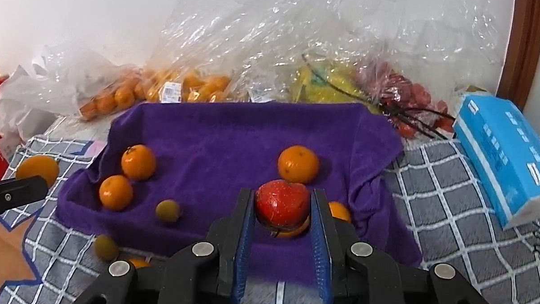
(1) From the camera's perspective, is 'to the right of the blue tissue pack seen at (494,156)' a wrong description of where the shiny red tomato-like fruit seen at (280,202) is?
Solution: yes
(2) Suppose a laser rangefinder on the camera measures both. Which reflection returns sooner, the blue tissue pack or the shiny red tomato-like fruit seen at (280,202)?
Solution: the shiny red tomato-like fruit
(3) If the blue tissue pack and the shiny red tomato-like fruit seen at (280,202) swapped places, which way would the blue tissue pack have to move across the image, right or left?
Solution: left
